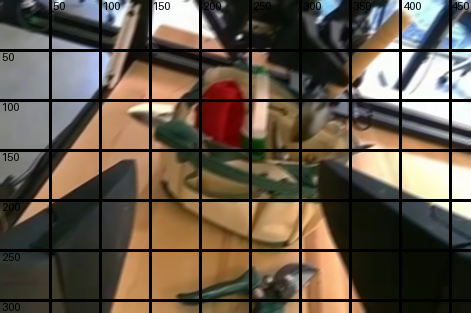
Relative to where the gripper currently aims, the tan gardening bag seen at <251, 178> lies 35 mm to the right and 118 mm down.
